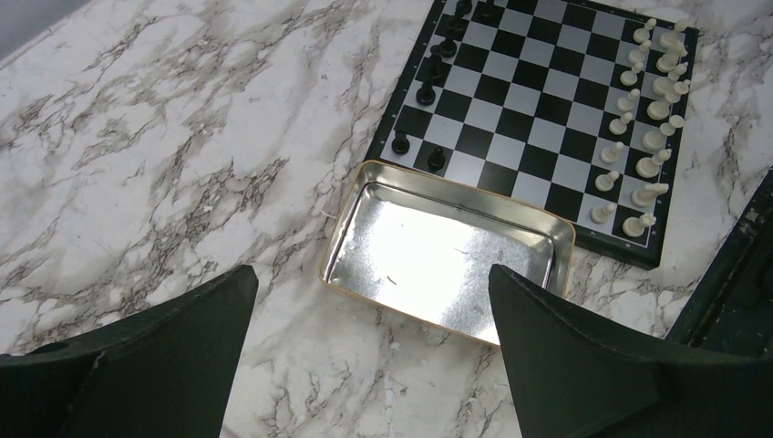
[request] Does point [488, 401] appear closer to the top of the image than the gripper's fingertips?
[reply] Nope
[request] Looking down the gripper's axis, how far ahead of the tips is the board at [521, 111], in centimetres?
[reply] Around 25.7 centimetres
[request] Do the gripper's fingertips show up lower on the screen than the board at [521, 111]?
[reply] Yep
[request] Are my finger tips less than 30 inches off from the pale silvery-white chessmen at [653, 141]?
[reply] Yep
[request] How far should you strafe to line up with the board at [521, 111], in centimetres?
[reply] 14.2 centimetres to the right
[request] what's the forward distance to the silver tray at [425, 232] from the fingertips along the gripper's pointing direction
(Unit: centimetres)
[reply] Around 15.1 centimetres
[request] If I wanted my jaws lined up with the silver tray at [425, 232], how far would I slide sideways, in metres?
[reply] 0.041 metres to the right
